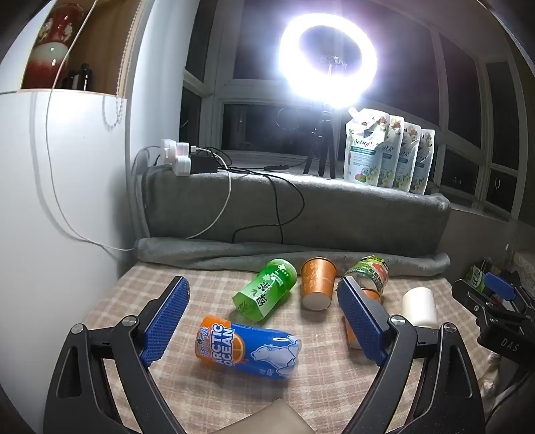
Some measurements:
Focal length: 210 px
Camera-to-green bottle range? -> about 11.5 in
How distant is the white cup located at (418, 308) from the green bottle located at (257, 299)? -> about 10.6 in
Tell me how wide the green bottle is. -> about 2.1 in
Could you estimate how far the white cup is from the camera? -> about 9.7 in
